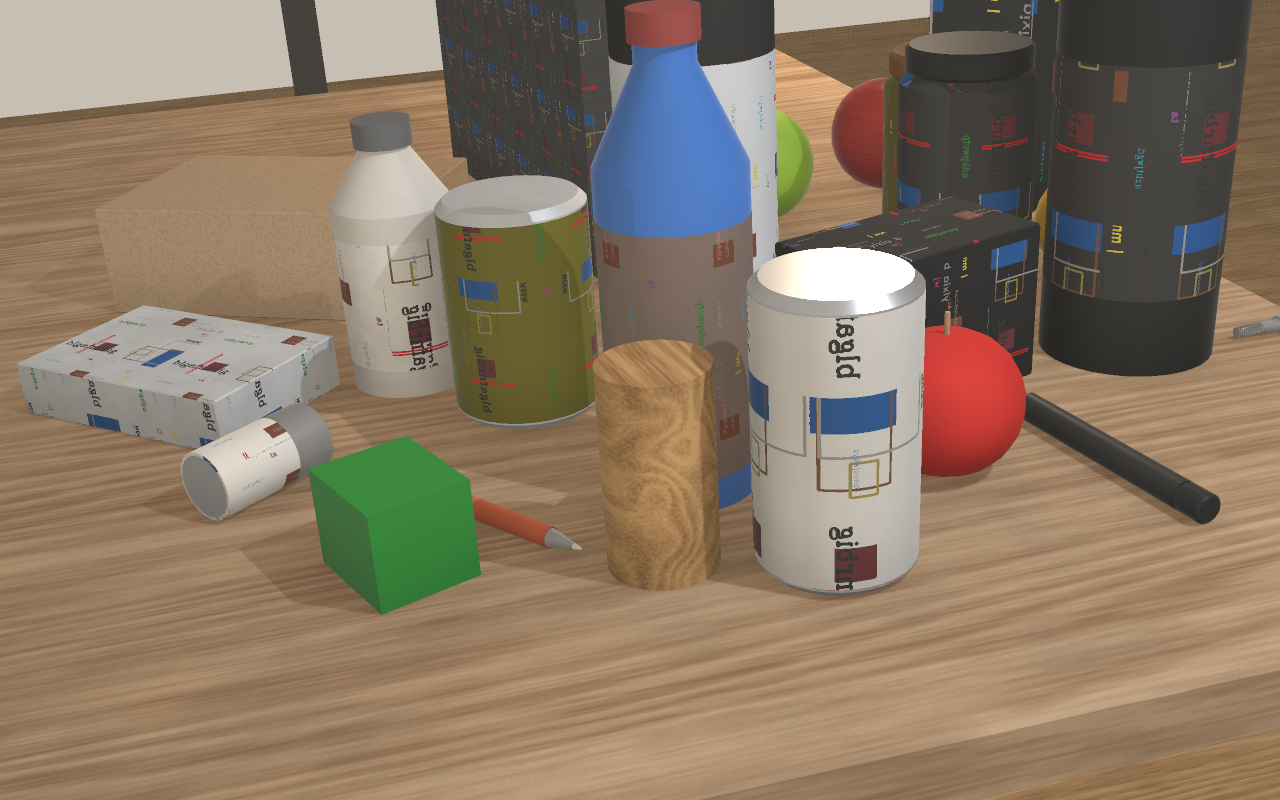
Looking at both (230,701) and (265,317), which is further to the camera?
(265,317)

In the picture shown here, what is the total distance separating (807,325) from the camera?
20.13 inches

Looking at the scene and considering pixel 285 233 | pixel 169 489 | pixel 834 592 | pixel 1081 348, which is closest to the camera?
pixel 834 592

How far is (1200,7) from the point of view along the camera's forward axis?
2.141ft

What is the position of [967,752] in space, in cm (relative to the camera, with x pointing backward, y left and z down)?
(-48.1, -10.9, 11.7)

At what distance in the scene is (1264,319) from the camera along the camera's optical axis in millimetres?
786

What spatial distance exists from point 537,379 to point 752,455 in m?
0.17

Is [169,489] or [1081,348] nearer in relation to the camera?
[169,489]

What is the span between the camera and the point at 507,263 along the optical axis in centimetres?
67.2

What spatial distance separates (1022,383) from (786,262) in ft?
0.46

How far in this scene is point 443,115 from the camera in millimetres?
1339

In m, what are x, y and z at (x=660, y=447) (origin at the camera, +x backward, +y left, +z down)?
(-0.544, -0.008, 0.018)

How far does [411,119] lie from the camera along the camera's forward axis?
4.368 feet

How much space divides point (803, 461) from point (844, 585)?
0.05 metres

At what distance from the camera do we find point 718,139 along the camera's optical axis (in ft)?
1.88

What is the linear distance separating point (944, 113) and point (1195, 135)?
13.8 centimetres

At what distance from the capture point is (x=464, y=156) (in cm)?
114.6
